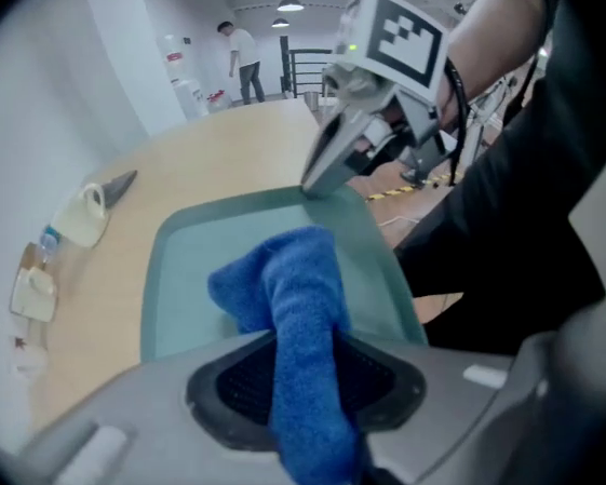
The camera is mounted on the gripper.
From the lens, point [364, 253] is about 15 centimeters away.
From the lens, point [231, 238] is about 16 centimeters away.
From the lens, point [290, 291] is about 9 centimeters away.
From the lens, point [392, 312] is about 12 centimeters away.
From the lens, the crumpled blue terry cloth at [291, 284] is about 10 centimeters away.
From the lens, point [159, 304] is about 12 centimeters away.
